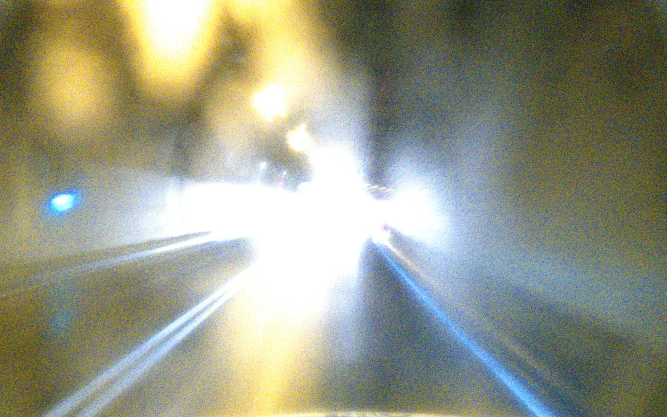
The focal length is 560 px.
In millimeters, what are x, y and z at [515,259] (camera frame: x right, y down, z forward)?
(3159, 926, 10075)

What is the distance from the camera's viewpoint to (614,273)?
6514 millimetres

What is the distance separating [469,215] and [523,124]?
4.45 meters

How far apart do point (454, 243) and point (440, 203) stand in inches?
131

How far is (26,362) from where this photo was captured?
5.45 meters

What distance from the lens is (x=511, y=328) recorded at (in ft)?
22.0

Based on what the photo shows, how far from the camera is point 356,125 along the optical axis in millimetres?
25966

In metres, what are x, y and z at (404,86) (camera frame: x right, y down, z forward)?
(2.05, -3.51, 17.41)

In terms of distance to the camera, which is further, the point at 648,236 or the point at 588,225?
the point at 588,225

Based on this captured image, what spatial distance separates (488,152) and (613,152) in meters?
5.33

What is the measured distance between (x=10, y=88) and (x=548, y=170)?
1094cm

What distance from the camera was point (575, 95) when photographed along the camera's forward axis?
7564 mm

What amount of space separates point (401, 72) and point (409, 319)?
933 cm

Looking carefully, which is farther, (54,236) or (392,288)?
(54,236)

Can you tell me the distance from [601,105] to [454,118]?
7846mm

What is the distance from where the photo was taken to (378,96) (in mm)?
19103

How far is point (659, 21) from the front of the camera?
5637mm

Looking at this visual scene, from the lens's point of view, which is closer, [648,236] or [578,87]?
[648,236]

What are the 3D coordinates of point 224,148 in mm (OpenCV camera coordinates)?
(-6360, -2993, 31155)

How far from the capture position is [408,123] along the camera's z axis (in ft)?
73.7

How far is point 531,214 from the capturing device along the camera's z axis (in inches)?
372

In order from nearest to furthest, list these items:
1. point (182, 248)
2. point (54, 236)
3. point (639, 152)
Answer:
1. point (639, 152)
2. point (54, 236)
3. point (182, 248)

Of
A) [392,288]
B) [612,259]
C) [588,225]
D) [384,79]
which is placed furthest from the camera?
[384,79]
